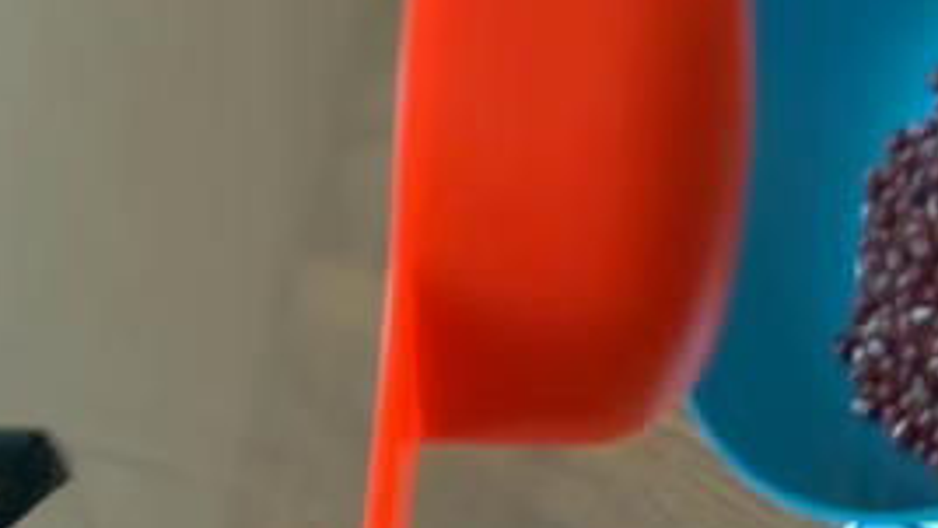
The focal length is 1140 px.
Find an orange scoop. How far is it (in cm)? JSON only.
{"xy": [579, 75], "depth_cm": 9.2}
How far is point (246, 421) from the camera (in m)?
1.039
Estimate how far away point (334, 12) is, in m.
1.004
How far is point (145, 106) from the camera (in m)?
0.963
